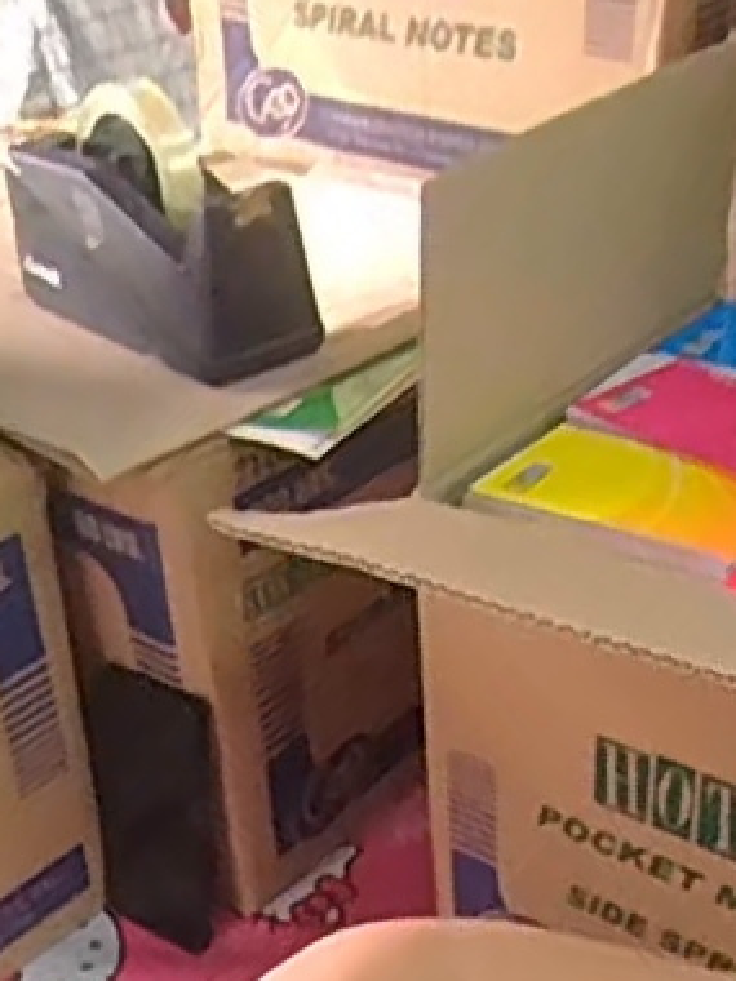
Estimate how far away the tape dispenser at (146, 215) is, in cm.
82.8
